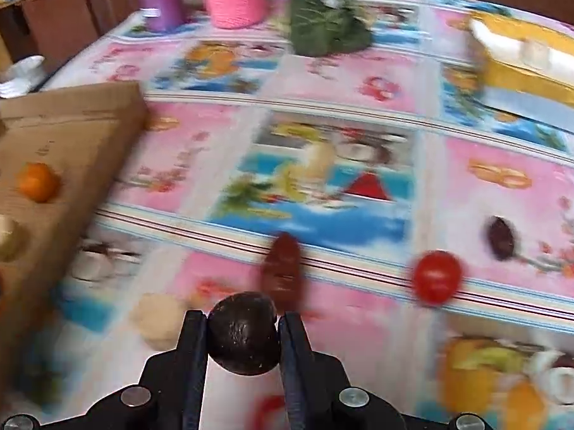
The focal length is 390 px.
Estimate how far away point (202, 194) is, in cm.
26.3
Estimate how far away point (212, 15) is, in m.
0.47
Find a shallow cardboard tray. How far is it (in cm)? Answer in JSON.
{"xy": [84, 131], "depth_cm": 34.0}
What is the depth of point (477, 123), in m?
0.27
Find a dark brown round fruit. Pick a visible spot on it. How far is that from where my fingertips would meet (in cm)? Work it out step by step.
Where the fingertips would meet: at (241, 328), depth ≈ 12.9 cm
Dark brown round fruit: at (242, 336), depth ≈ 11.1 cm
Ahead = object depth - fingertip depth = 11.1 - 12.9 = -1.8 cm
Right of the fingertips ≈ 0.0 cm
Down from the fingertips ≈ -0.2 cm
Total distance = √(ahead² + right² + down²) = √((-1.8)² + 0.0² + (-0.2)²) = 1.8 cm
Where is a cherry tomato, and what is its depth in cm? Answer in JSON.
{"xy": [439, 271], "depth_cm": 16.9}
